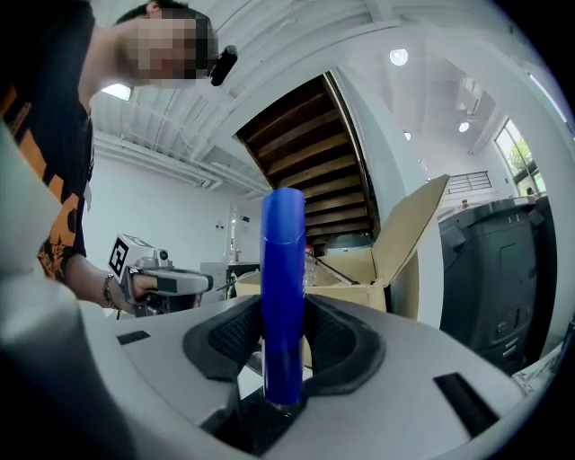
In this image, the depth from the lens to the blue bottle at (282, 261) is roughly 0.07m.
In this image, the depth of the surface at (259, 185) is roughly 2.71m.
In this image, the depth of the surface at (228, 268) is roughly 0.85m.
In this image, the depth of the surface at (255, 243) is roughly 3.15m.
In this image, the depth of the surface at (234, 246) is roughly 2.71m.
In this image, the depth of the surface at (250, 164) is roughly 2.04m.
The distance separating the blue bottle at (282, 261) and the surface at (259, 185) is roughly 2.85m.
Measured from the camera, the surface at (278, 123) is 1.36m away.
